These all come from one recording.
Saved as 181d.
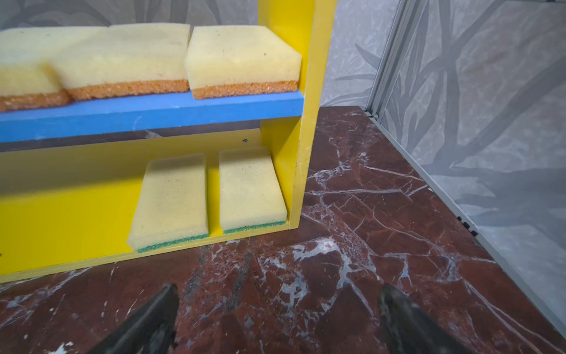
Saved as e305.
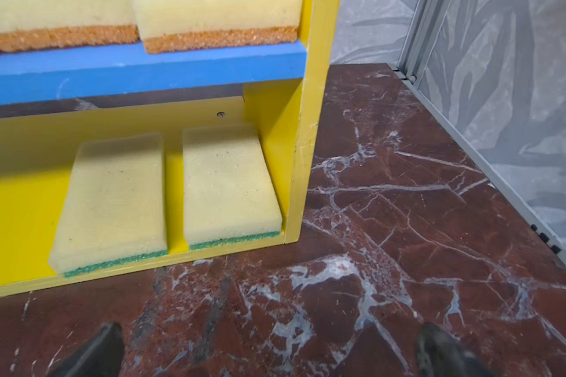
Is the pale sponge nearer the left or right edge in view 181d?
Left.

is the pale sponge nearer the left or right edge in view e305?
Left.

